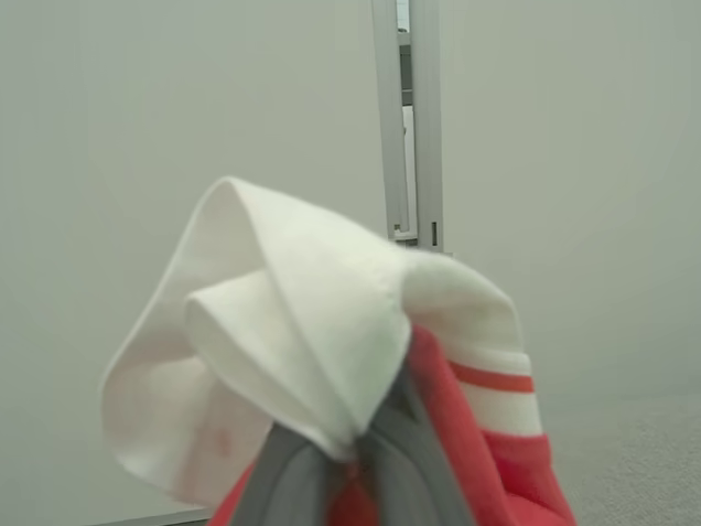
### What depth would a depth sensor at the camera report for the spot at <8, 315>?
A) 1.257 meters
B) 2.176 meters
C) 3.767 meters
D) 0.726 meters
D)

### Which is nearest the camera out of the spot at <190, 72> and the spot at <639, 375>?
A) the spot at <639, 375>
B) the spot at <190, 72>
B)

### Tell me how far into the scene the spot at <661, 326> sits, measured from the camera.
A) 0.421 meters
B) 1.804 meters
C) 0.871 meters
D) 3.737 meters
C)

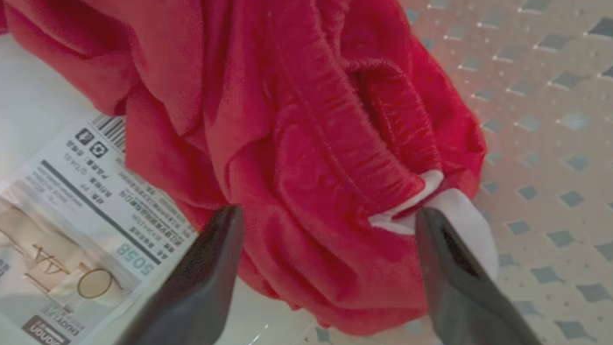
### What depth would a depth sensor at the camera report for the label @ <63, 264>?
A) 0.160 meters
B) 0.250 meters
A)

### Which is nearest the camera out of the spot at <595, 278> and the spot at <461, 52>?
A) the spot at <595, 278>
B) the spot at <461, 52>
A)

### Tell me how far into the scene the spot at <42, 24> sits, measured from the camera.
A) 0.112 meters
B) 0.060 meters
A)

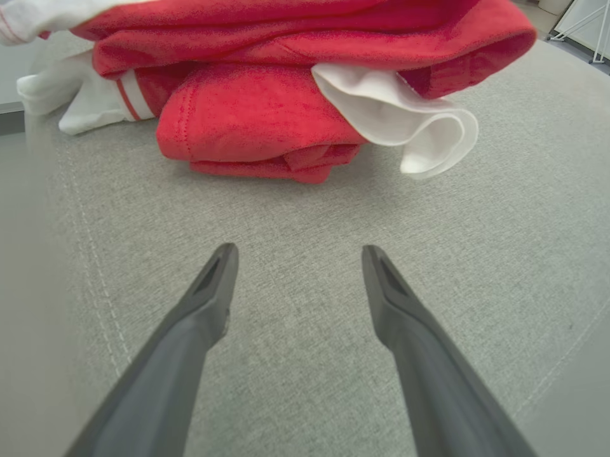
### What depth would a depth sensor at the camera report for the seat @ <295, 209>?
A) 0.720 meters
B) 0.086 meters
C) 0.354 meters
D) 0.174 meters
D)

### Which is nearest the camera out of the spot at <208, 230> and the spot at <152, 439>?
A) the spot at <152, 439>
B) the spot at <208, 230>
A)

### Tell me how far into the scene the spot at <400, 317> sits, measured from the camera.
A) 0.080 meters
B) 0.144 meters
A)

